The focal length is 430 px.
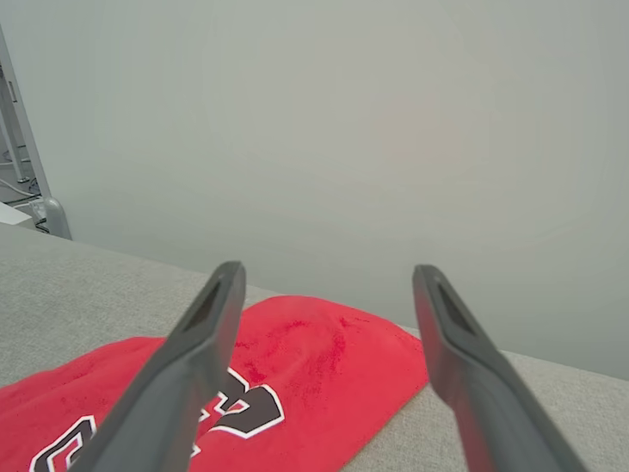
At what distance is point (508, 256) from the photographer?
20.12 inches

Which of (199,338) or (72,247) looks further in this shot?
(72,247)

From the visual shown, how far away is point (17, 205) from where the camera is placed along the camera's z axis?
1.247 m

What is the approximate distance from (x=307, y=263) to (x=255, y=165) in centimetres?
16.1

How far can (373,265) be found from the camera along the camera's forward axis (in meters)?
0.589

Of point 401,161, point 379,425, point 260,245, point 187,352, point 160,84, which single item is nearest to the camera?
point 187,352

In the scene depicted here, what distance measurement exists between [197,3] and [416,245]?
1.309ft

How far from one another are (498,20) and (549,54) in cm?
5.9

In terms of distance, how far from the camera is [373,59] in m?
0.456

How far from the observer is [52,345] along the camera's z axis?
32.7cm

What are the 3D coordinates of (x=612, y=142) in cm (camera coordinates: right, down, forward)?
(29.7, -9.3, 41.5)

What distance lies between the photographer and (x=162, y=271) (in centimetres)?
44.3

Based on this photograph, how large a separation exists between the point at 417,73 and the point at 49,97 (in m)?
0.580

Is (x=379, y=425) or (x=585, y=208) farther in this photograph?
(x=585, y=208)

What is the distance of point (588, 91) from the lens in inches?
15.82

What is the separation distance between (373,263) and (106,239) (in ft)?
1.684

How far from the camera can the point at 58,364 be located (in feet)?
1.018

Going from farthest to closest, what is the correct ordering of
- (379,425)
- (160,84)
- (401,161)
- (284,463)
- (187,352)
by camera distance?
(160,84) > (401,161) > (379,425) > (284,463) > (187,352)

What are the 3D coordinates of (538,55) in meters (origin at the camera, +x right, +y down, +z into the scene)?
(0.215, -0.173, 0.401)

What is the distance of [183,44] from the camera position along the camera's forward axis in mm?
529

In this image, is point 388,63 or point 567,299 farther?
point 567,299

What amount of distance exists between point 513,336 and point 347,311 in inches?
12.02

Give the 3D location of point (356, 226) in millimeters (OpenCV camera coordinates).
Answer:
(57, -12, 569)
